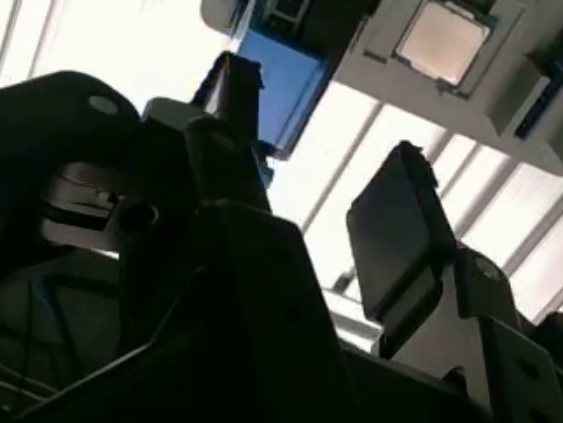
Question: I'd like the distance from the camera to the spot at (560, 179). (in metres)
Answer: 0.370 metres

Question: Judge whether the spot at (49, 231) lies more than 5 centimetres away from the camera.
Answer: Yes

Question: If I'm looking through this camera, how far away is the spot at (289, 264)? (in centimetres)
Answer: 8.7 centimetres

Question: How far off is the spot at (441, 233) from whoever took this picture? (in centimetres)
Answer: 12.6 centimetres

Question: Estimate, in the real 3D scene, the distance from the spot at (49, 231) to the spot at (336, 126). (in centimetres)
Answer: 26.8 centimetres

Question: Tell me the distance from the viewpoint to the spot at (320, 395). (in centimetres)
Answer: 7.2 centimetres

